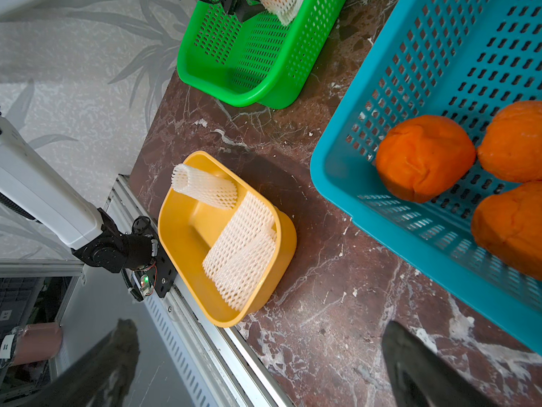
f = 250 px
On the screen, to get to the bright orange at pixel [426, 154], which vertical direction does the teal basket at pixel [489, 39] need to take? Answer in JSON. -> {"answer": "down"}
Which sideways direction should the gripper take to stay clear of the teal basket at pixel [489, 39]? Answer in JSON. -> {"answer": "left"}
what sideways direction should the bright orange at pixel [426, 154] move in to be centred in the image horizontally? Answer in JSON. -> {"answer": "left"}
